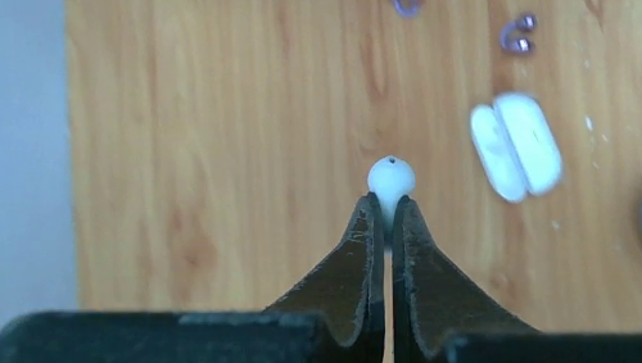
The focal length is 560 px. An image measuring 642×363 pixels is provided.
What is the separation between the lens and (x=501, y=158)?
1.140ft

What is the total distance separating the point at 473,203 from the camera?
0.382m

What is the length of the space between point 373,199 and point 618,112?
26.2 centimetres

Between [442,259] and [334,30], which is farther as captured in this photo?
[334,30]

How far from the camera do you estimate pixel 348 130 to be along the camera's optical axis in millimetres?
428

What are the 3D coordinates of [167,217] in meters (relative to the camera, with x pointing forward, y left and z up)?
(0.528, 0.137, -0.032)

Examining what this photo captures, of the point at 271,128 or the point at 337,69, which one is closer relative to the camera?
the point at 337,69

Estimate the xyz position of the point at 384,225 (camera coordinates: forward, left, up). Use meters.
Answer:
(0.124, -0.014, -0.010)

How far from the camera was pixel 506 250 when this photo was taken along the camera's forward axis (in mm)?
372

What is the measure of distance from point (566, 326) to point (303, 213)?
0.699ft

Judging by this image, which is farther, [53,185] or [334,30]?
[53,185]

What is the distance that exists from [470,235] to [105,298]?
372 millimetres

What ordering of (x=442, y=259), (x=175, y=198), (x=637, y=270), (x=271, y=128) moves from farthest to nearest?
(x=175, y=198) > (x=271, y=128) > (x=637, y=270) > (x=442, y=259)

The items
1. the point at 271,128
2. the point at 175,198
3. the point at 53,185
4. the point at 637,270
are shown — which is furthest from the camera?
the point at 53,185

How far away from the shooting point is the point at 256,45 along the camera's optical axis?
1.532 feet

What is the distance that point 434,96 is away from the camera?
0.390 metres

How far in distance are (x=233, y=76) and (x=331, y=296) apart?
16.44 inches

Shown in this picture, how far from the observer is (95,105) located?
567 mm

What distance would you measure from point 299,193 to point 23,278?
284 mm

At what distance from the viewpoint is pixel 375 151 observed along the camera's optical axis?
417 millimetres

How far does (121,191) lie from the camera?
0.556 m

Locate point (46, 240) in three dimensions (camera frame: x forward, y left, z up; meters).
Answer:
(0.572, 0.259, -0.055)

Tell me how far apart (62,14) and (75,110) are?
99mm
